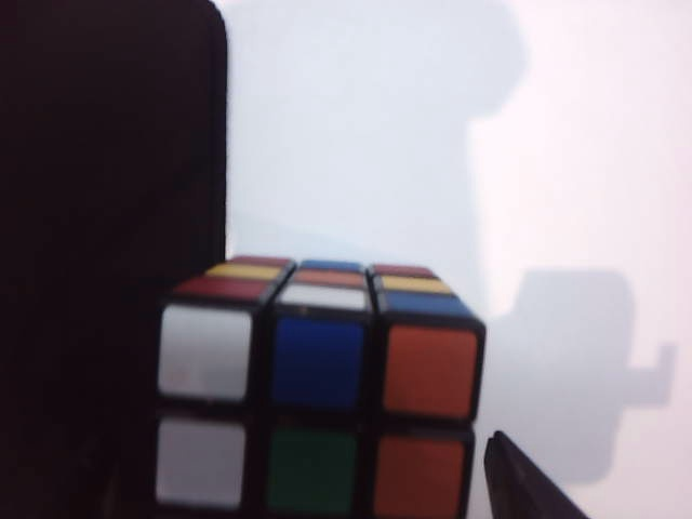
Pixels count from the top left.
- Euclidean distance the cube at <318, 389> to point <84, 360>: 8.8 cm
- point <302, 36> depth (from camera): 13.2 cm
- relative depth point <515, 203> wrt the cube at <318, 389>: 5.4 cm
- depth at point <223, 245>: 13.7 cm
- farther item, point <102, 142> vs point <210, 321>: point <102, 142>
